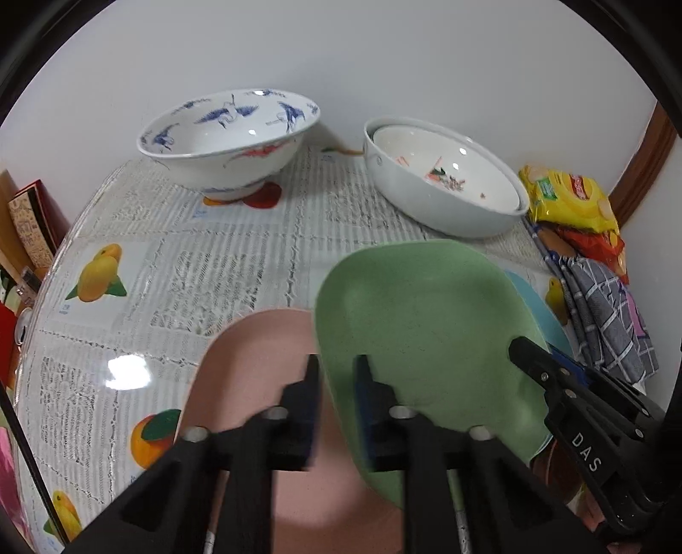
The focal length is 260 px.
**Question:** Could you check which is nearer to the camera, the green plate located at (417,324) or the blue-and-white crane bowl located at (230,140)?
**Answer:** The green plate, I think.

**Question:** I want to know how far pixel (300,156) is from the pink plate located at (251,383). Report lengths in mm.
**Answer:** Estimated: 272mm.

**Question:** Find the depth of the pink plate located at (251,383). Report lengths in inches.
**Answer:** It's 5.6in away.

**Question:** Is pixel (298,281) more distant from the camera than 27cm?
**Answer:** nope

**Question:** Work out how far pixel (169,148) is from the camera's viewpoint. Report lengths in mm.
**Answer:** About 201mm from the camera.

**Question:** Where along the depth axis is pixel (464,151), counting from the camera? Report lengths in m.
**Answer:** Approximately 0.280m.

